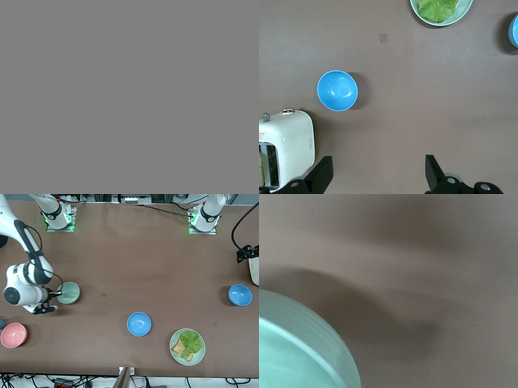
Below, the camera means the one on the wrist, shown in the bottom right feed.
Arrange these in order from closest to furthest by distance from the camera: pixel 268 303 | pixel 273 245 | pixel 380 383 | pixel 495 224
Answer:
1. pixel 268 303
2. pixel 495 224
3. pixel 273 245
4. pixel 380 383

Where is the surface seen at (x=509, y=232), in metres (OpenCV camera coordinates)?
(0.071, -0.035, 0.168)

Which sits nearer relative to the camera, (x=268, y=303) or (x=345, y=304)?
(x=268, y=303)

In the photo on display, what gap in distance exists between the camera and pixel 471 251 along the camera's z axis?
0.175 meters

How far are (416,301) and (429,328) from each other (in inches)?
0.86

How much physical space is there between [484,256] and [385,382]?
121 millimetres

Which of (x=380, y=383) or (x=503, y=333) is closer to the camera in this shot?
(x=503, y=333)

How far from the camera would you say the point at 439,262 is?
180 mm

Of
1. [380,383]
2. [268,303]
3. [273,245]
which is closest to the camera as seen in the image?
[268,303]

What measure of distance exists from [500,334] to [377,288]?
89mm

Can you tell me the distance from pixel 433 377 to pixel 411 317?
0.053m

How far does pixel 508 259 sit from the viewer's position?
0.174 meters

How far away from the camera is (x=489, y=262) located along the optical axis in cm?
17.6

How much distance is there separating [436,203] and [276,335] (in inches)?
4.89

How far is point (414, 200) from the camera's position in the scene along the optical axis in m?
0.169

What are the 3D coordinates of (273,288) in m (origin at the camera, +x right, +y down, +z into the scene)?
(-0.083, -0.002, 0.203)

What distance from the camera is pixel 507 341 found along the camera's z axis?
0.194 m

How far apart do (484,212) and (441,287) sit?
0.171 ft

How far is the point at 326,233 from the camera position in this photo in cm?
18.3

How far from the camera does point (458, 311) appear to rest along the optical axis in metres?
0.191

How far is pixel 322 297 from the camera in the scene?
0.657ft

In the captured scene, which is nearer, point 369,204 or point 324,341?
point 324,341

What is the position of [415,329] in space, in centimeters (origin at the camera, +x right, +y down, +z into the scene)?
(1.9, 2.7, 20.0)
